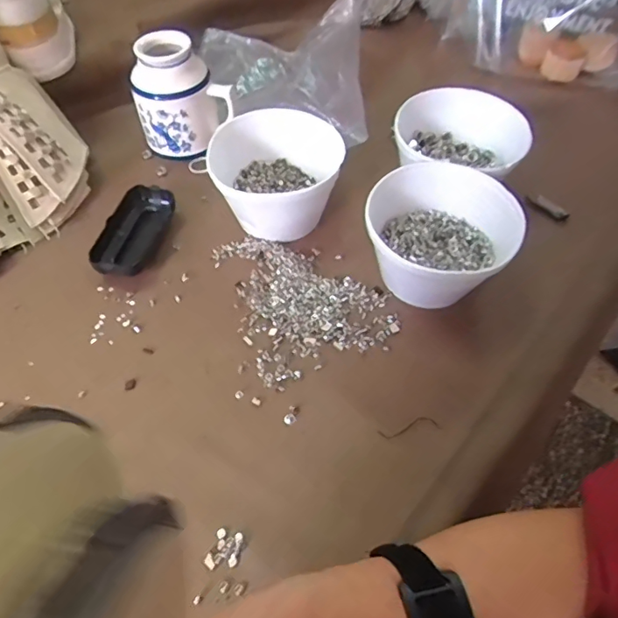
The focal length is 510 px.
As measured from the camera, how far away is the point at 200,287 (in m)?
0.488

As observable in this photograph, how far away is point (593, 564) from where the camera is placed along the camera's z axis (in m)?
0.282

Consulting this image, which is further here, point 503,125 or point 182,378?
point 503,125

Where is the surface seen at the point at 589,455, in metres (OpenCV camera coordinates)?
(0.588, 0.307, 1.066)

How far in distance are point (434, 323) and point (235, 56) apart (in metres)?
0.444

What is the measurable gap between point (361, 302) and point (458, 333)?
0.099m

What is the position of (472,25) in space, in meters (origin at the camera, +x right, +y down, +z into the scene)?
(0.235, -0.407, 0.732)

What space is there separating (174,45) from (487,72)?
0.469 metres

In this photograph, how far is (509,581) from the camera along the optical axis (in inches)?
11.49

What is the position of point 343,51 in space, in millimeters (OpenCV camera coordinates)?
(44, -329, 650)

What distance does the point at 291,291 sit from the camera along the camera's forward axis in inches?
18.81

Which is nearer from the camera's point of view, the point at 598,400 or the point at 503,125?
the point at 503,125

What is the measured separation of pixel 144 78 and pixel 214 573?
475mm

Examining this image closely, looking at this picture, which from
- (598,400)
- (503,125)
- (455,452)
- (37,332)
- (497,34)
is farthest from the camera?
(598,400)

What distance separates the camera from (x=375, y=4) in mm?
794

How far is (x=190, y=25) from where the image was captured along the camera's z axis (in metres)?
0.662

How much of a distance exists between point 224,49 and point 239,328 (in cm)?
41.7

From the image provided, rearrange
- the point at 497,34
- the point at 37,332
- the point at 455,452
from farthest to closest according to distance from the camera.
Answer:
1. the point at 497,34
2. the point at 37,332
3. the point at 455,452

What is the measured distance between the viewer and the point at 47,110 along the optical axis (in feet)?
1.745

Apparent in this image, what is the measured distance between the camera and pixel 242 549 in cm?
35.5

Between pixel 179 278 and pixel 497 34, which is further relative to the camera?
pixel 497 34

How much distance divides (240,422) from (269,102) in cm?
37.7

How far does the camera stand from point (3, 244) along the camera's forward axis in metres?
0.490
